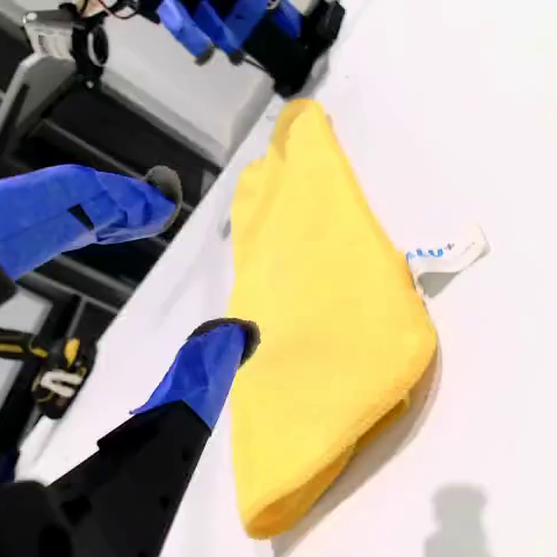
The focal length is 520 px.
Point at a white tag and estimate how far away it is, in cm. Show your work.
Position in the image: (428, 261)
Opposite edges: (413, 276), (488, 246)
Size in the image = sqrt((488 - 413)**2 + (276 - 246)**2) = 81 px
True size ~ 3.3 cm
Depth = focal length * true size / size in the image = 520 * 3.3 / 81 = 21.2 cm
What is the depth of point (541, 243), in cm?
17.6
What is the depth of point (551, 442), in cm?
14.2
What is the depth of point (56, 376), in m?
0.609
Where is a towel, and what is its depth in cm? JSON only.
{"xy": [323, 281], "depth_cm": 25.3}
